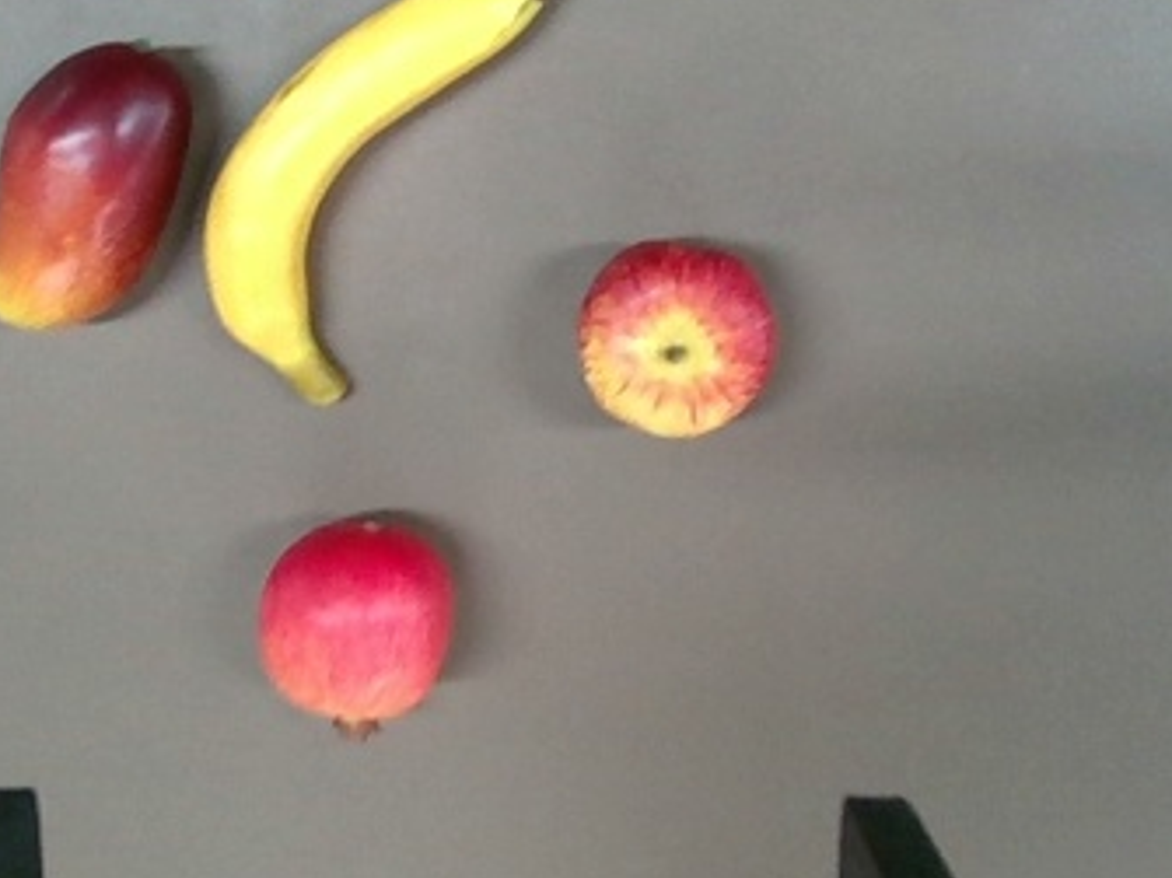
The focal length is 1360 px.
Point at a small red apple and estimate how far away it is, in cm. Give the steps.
Location: (673, 323)
Opposite edges: (579, 339), (774, 339)
Size in the image = 774 - 579 = 195 px
True size: about 7.1 cm
Depth = focal length * true size / size in the image = 1360 * 7.1 / 195 = 49.5 cm
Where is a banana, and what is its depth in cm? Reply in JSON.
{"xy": [411, 50], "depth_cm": 50.4}
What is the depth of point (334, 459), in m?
0.574
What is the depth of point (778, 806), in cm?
58.5
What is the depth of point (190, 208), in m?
0.560
